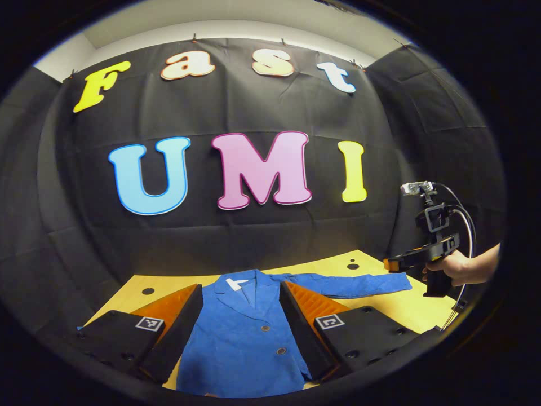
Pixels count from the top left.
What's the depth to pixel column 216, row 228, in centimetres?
67.8 cm.
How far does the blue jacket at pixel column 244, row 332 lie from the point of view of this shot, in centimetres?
36.2 cm.
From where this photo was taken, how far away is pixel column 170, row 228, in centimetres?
61.4 cm.
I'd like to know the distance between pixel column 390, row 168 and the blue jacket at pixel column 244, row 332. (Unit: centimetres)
115.0 cm.
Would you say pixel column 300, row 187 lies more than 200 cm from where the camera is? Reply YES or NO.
NO.
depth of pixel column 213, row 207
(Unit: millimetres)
659 mm.
